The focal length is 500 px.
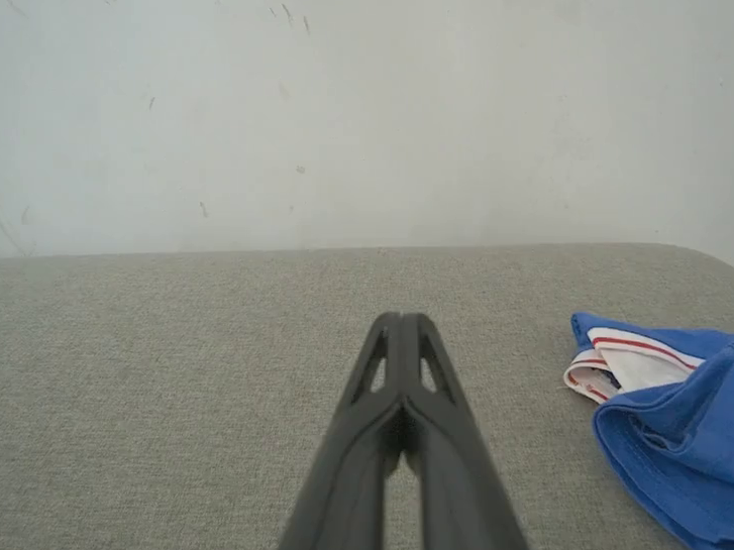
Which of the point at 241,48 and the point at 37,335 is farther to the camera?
the point at 241,48

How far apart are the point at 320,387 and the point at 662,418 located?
0.588 ft

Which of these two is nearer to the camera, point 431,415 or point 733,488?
point 431,415

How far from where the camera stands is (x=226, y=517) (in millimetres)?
227

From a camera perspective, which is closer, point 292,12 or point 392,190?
point 292,12

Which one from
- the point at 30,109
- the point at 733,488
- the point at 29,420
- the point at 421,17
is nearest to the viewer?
the point at 733,488

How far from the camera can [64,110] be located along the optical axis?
22.45 inches

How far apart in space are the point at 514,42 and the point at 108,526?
0.518 meters

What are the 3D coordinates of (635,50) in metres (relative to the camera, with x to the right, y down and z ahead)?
(0.282, -0.236, 0.493)

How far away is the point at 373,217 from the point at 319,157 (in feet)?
0.314

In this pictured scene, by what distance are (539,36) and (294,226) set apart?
35.1 cm

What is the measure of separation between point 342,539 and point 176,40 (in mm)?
574

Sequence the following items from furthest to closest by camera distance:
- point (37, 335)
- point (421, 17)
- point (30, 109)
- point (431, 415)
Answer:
point (30, 109), point (421, 17), point (37, 335), point (431, 415)

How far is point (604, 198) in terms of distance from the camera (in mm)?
575

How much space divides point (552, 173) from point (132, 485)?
510 mm

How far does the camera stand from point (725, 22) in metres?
0.471

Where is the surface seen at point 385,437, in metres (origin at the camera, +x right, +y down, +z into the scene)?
(0.003, 0.025, 0.075)

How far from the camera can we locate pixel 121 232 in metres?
0.645

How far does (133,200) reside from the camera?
620 mm

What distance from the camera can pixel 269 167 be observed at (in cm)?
58.7

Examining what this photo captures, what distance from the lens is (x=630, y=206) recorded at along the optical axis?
1.896 feet

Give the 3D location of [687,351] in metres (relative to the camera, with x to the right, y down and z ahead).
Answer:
(0.201, 0.049, 0.297)

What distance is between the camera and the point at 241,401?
0.939 ft
